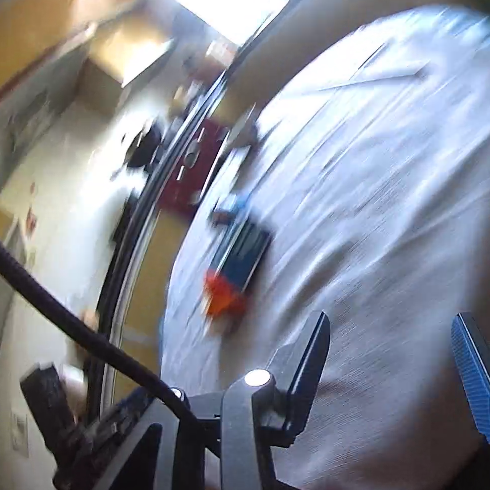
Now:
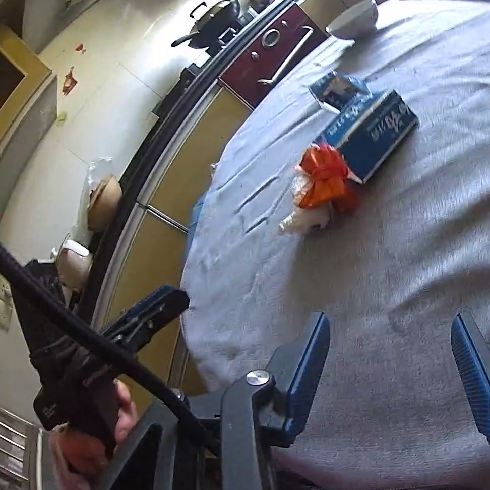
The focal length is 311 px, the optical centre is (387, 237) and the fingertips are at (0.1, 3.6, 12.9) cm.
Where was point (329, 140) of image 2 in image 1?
[214, 266]
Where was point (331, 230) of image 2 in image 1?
[234, 331]
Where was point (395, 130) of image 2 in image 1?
[257, 245]
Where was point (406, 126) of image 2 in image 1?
[265, 239]
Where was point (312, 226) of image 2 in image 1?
[224, 329]
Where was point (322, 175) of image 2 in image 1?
[215, 292]
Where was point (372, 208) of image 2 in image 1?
[252, 309]
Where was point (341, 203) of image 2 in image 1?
[233, 309]
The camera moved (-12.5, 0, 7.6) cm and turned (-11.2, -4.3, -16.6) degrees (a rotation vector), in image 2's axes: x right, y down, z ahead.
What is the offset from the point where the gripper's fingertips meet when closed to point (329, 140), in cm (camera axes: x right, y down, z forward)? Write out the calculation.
Match in image 1: (214, 266)
Lens distortion: too large to triangulate
Depth: about 27.1 cm
Right of the camera: about -5.2 cm
Down from the camera: about -8.8 cm
From the fingertips = (right, down, depth) - fingertips = (-5.2, -8.8, 27.1) - (0.1, 3.6, 12.9) = (-5.3, -12.4, 14.2) cm
Between the fingers? no
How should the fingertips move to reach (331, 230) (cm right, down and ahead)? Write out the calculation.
Match in image 1: (234, 331)
Lens distortion: too large to triangulate
Depth: about 28.2 cm
Right of the camera = (x - centre x) * depth / focal length = (331 - 387) * 28.2 / 311 = -5.1 cm
Down from the camera = (y - centre y) * depth / focal length = (230 - 237) * 28.2 / 311 = -0.6 cm
From the fingertips = (right, down, depth) - fingertips = (-5.1, -0.6, 28.2) - (0.1, 3.6, 12.9) = (-5.2, -4.2, 15.3) cm
Between the fingers? no
